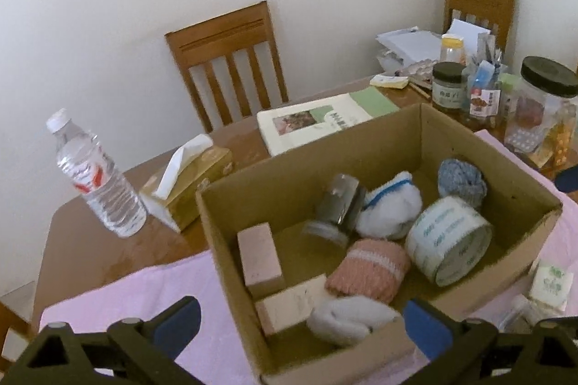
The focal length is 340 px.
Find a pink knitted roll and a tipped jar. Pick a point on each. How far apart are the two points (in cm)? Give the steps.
Pink knitted roll: pixel (369, 270), depth ≈ 31.5 cm
Tipped jar: pixel (336, 207), depth ≈ 35.2 cm
Offset in the image plane ≈ 6.7 cm
Depth offset = 35.2 − 31.5 = 3.7 cm
Straight-line distance = √(offset in the image plane² + depth offset²) = √(6.7² + 3.7²) = 7.7 cm
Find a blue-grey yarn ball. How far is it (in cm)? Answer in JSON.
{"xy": [461, 177], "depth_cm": 32.2}
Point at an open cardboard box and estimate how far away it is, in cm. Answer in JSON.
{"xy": [530, 241], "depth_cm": 23.6}
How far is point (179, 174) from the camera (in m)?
0.45
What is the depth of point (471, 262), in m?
0.31
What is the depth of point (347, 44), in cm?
126.0
